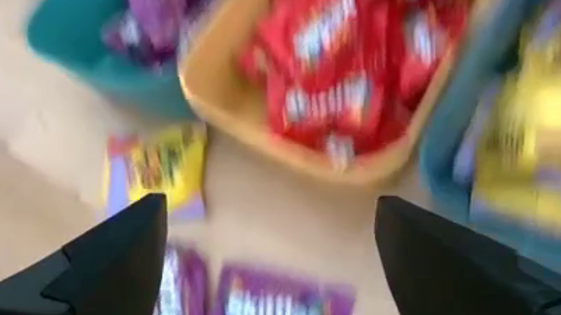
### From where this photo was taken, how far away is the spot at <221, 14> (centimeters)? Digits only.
28.5

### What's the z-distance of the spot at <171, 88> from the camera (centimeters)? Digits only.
28.8

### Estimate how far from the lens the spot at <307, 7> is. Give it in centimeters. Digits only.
30.3

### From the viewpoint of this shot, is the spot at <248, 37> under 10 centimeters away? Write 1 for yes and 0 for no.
0

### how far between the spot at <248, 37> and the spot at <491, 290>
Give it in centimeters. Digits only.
27.0

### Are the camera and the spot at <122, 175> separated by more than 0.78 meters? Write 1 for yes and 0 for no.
0

